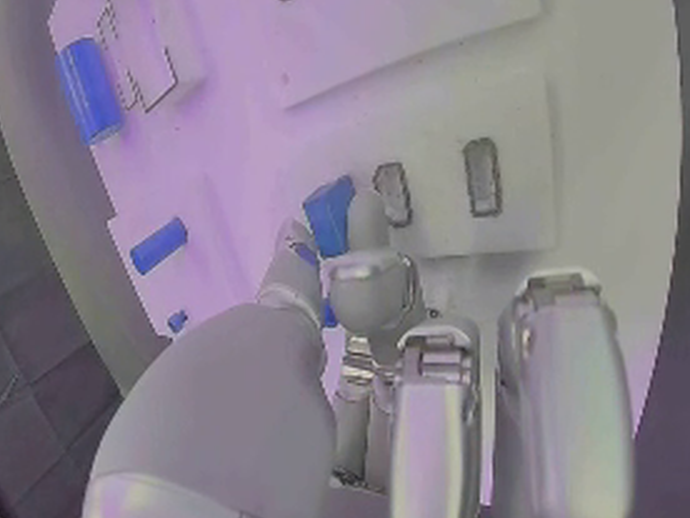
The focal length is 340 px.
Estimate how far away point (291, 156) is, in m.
0.158
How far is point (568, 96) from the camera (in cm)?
8.6
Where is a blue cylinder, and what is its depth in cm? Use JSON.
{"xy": [168, 236], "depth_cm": 21.6}
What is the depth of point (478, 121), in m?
0.104
